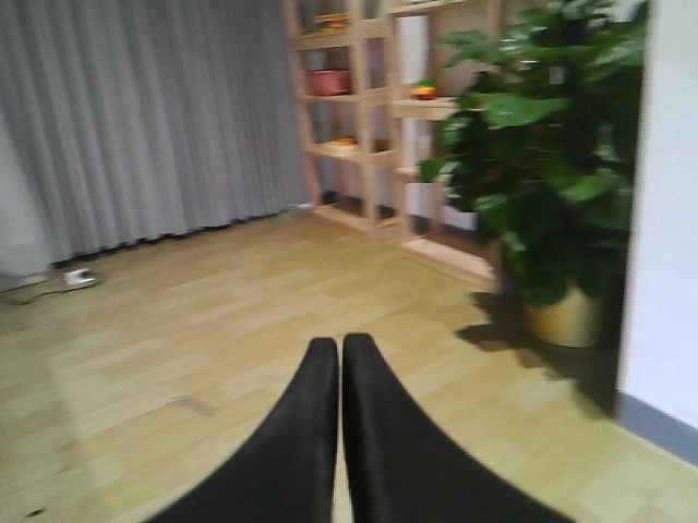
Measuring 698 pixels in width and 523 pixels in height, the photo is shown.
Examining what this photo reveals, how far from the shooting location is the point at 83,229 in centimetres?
308.6

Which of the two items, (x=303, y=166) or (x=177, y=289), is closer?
(x=177, y=289)

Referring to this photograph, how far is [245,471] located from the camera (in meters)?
0.071

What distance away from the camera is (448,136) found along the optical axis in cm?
191.5

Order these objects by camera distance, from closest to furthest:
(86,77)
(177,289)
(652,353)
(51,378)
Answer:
1. (652,353)
2. (51,378)
3. (177,289)
4. (86,77)

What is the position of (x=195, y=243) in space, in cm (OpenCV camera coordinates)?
(-86.1, 3.0, 326.4)

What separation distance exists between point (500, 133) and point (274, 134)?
2211 mm

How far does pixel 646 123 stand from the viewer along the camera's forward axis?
1307 millimetres

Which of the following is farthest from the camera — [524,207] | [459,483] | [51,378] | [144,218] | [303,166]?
[303,166]

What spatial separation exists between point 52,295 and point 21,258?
28.0cm

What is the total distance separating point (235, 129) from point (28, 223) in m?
1.311

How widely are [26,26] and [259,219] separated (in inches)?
65.12

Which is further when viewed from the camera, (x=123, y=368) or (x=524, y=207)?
(x=123, y=368)

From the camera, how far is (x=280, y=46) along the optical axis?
3.553 m

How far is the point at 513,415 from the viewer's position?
4.767 ft

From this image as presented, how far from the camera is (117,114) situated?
3.086 m

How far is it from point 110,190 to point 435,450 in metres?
3.381

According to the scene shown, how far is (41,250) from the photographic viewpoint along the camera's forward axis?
2845 mm

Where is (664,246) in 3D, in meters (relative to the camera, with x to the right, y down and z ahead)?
(0.675, 0.017, 1.132)

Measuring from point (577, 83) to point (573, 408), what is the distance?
98.0 centimetres

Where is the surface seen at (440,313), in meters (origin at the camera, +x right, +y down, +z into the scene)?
(0.381, 0.281, 2.030)

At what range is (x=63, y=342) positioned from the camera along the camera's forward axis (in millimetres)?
2234

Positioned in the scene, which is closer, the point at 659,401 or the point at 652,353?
the point at 652,353
